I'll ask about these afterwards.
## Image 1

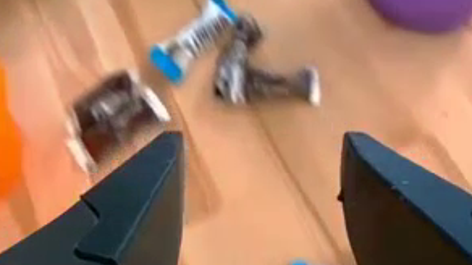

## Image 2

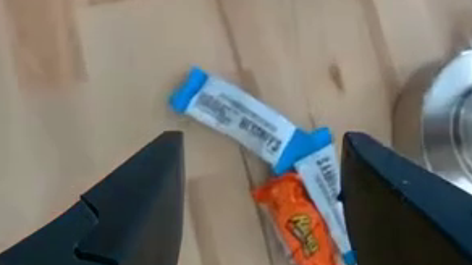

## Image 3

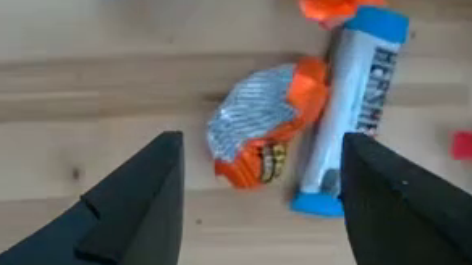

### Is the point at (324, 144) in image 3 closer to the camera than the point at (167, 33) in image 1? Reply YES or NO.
YES

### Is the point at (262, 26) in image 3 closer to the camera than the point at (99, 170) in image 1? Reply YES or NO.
YES

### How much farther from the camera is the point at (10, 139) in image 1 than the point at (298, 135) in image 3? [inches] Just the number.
5.7

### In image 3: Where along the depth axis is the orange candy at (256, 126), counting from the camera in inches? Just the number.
8.3

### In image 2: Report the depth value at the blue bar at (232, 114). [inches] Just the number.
13.6

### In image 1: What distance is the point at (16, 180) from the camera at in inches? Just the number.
16.1

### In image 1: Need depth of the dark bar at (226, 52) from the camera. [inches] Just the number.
17.1

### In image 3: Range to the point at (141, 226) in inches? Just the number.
2.8

